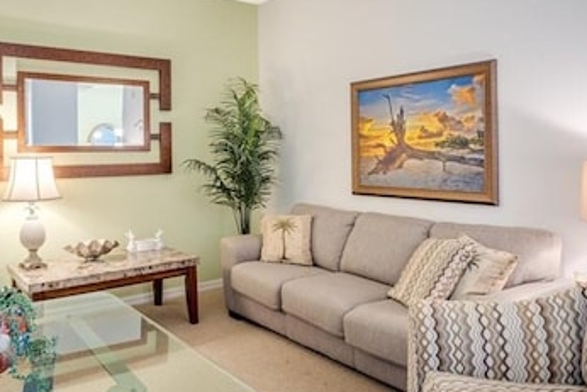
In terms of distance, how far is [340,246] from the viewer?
3.85 meters

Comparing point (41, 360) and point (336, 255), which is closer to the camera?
point (41, 360)

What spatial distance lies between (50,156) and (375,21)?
2.73m

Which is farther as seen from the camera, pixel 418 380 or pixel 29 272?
pixel 29 272

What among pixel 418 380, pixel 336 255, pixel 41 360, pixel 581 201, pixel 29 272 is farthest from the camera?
pixel 336 255

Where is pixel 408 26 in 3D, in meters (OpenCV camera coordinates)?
(0.82, -1.24, 3.68)

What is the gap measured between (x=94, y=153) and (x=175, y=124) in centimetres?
79

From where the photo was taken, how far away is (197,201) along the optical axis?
181 inches

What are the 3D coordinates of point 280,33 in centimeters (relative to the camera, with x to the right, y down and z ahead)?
(-13, -156, 470)

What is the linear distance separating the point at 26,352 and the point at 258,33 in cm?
403

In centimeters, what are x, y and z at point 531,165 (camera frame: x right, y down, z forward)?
(138, -19, 315)

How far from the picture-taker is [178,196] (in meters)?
4.46

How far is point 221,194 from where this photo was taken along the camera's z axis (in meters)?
4.62

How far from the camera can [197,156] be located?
4550mm

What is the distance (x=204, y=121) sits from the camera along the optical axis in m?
4.58

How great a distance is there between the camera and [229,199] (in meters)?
4.53

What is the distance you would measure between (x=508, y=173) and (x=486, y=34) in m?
0.89

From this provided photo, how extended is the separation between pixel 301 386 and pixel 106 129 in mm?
2483

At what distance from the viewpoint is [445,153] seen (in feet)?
11.5

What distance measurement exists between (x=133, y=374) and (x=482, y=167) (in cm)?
253

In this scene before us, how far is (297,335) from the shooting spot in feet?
11.2

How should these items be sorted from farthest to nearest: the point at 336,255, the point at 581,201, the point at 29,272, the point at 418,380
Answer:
the point at 336,255 → the point at 29,272 → the point at 581,201 → the point at 418,380

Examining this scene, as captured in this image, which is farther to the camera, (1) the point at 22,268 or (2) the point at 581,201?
(1) the point at 22,268
